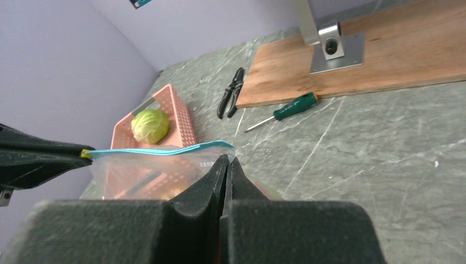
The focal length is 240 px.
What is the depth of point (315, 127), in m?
0.424
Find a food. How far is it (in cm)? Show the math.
Position in the image: (151, 122)
Opposite edges: (131, 127), (168, 127)
Size in pixels = 168 − 131 = 37 px
Actual size ≈ 9.5 cm
Depth = focal length × actual size / size in pixels = 240 × 9.5 / 37 = 61.6 cm
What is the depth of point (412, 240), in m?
0.266
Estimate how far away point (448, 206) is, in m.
0.267
